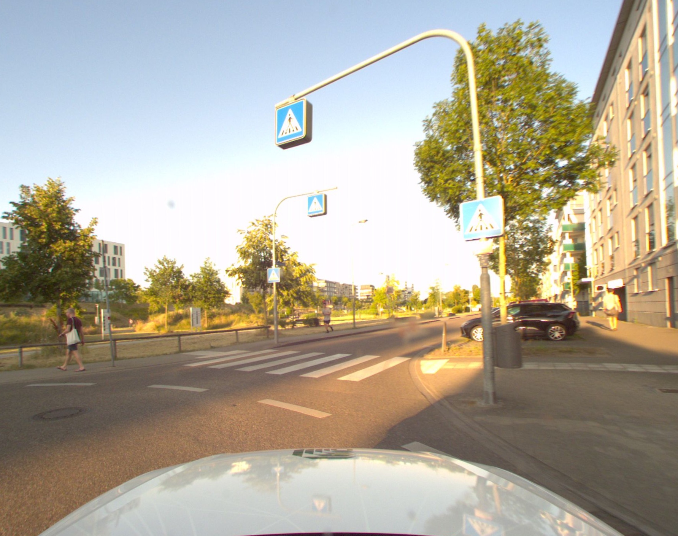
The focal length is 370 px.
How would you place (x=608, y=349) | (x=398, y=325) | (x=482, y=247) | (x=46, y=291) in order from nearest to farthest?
(x=608, y=349) < (x=46, y=291) < (x=482, y=247) < (x=398, y=325)

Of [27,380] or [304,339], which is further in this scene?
[304,339]

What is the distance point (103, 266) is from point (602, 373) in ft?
41.3

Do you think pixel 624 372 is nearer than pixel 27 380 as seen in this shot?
Yes

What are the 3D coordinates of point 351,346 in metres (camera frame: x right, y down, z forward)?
(0.46, 3.14, 14.64)

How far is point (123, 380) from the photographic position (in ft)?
26.5

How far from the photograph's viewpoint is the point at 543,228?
25.0 meters

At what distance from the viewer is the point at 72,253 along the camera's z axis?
1315 cm

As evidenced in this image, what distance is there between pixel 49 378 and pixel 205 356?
174 inches

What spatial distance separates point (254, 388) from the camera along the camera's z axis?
7.00 meters

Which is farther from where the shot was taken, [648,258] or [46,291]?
[648,258]

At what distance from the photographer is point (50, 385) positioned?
7559 mm

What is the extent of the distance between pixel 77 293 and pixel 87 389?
8.48m

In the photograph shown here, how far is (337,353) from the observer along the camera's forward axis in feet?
39.9

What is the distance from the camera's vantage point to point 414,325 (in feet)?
101

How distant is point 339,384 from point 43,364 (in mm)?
10045

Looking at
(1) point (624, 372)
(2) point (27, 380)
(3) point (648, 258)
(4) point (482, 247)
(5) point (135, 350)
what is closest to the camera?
(1) point (624, 372)

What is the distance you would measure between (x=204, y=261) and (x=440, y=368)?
36575mm

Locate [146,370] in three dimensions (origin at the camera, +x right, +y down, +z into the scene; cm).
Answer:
(-523, 273, 941)

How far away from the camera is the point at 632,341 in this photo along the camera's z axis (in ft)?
41.1

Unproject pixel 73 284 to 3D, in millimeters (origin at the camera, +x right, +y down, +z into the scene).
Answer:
(-10026, 623, 13269)

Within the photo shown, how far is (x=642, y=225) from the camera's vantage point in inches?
815

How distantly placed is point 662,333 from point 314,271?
76.6 ft
